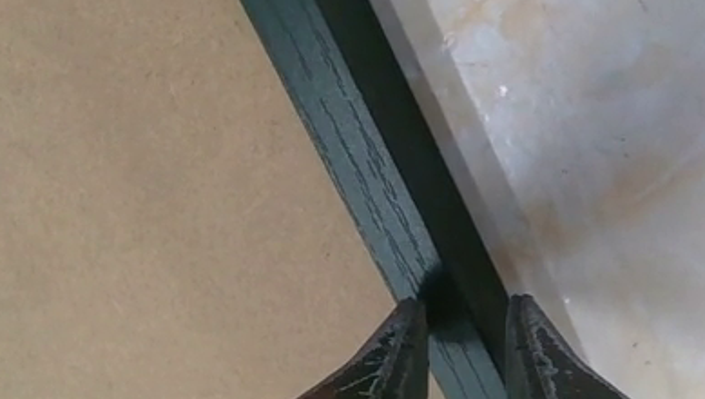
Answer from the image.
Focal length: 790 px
The spot at x=687, y=20 — depth?

4.6 in

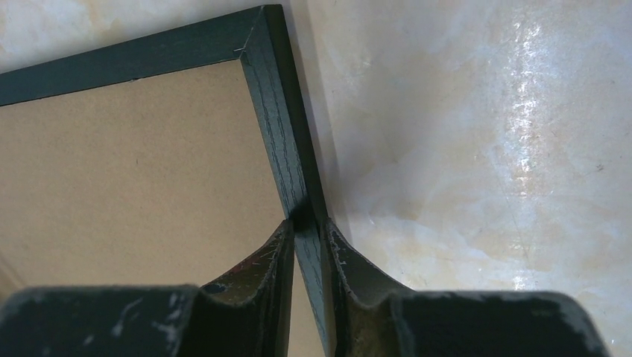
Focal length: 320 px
The spot at x=163, y=68 — depth?

5.7 in

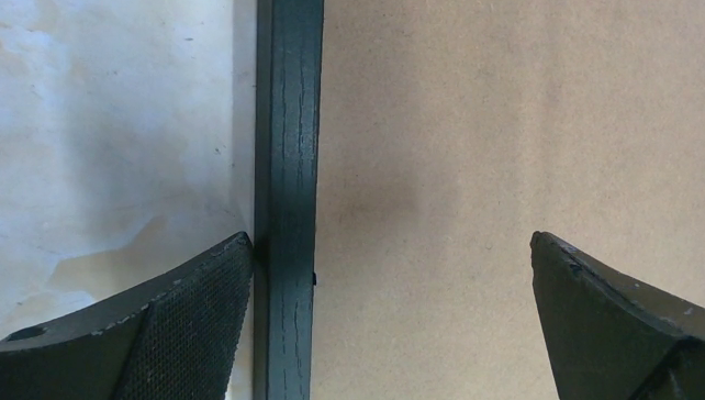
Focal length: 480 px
The spot at x=491, y=189 — depth?

7.8 in

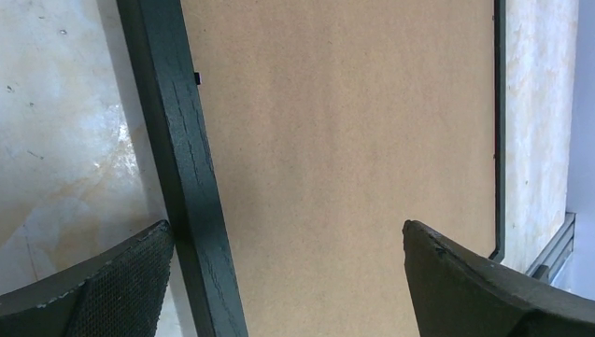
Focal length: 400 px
The spot at x=484, y=287 — depth?

3.4 in

